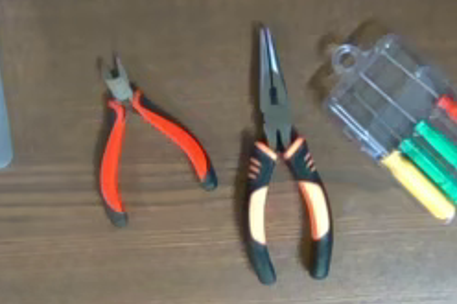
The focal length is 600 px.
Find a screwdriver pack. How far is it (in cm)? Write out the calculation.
Position in the image: (408, 118)
Endpoints: (372, 155), (447, 80)
Size in the image = sqrt((447 - 372)^2 + (155 - 80)^2) = 106 px
Physical size ≈ 7.5 cm
Distance = focal length * physical size / size in the image = 600 * 7.5 / 106 = 42.5 cm
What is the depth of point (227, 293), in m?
0.40
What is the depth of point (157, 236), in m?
0.40
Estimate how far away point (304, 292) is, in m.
0.40
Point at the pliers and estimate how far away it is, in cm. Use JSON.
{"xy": [126, 98], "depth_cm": 40.4}
